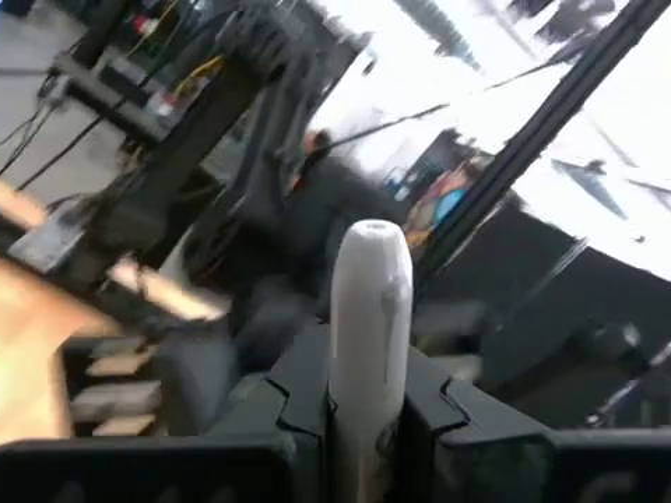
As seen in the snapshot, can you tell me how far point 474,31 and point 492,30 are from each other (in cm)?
15.5

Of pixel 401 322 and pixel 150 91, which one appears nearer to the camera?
pixel 401 322

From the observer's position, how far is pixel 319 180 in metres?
0.274

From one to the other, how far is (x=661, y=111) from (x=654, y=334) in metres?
1.907

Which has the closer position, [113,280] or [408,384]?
[408,384]

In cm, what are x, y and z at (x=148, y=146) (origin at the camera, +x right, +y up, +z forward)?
(-42.6, 24.1, 100.0)

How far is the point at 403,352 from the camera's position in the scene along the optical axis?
0.225 feet

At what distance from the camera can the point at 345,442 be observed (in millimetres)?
69

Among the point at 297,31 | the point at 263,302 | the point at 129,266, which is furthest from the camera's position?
the point at 129,266

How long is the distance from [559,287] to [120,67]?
2781 mm

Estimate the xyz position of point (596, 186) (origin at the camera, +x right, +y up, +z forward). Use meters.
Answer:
(2.007, 0.502, 3.666)

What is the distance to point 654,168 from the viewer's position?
346.6cm

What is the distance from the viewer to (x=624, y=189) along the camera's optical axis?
3555mm

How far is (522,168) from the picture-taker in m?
0.602

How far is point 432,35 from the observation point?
433.8 centimetres

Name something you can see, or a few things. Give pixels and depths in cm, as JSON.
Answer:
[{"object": "pale grey pen", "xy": [368, 302], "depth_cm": 6.6}]

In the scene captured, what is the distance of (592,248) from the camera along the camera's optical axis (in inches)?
114.57

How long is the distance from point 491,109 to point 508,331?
1.912 meters
